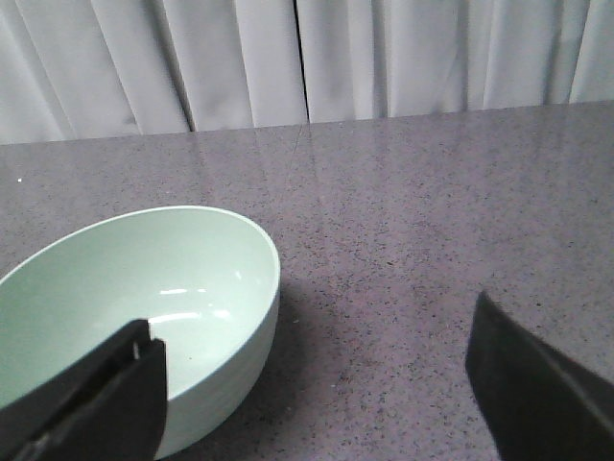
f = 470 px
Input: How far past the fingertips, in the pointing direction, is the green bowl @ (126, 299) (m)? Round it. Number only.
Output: 0.24
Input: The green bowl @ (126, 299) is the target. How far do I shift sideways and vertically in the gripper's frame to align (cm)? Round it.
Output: left: 15, down: 13
